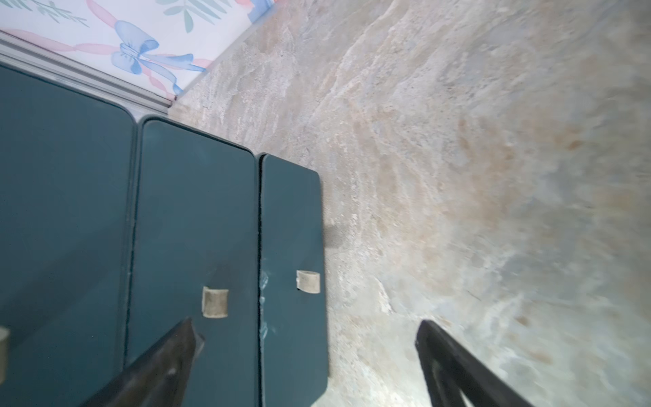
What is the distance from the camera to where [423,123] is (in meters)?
0.175

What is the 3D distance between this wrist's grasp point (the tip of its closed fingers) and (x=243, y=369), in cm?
7.9

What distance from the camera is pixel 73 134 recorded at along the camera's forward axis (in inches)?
4.11

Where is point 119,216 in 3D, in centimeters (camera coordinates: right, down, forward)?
(-9.5, 0.6, 11.2)

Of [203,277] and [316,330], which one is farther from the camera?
[316,330]

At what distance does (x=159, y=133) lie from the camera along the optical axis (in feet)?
0.423

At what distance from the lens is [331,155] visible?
22.8 cm

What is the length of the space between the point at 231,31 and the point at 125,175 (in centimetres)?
35.5

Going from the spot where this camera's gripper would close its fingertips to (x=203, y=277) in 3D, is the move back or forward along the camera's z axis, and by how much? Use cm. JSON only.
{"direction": "forward", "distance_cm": 3.9}

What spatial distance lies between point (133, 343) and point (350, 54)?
0.867 ft

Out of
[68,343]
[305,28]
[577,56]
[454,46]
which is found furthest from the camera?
[305,28]

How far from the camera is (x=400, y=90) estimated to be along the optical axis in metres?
0.190

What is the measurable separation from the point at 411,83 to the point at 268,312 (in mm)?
199

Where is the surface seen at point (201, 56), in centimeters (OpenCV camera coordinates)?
(-20.5, -25.6, 42.4)

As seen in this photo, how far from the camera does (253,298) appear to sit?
155mm

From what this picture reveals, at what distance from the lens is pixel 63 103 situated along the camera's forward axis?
0.340 ft

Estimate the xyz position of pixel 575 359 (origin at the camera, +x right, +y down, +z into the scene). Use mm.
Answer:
(134, 73, 115)

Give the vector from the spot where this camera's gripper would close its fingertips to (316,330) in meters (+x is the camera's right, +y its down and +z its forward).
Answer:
(0.003, 0.051, 0.101)

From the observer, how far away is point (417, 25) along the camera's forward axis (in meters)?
0.186

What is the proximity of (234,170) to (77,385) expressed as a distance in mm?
121

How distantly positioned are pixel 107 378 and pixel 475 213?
21.4 centimetres

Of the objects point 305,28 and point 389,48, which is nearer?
point 389,48

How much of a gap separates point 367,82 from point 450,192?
0.391ft

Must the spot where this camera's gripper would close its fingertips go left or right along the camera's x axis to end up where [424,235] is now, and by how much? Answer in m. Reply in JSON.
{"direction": "right", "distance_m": 0.081}

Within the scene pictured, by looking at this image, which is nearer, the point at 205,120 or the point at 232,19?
the point at 232,19

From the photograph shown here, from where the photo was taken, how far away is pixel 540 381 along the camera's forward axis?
0.400ft

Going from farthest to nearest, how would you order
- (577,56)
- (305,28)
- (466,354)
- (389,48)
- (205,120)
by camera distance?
(205,120) > (305,28) > (389,48) > (577,56) > (466,354)
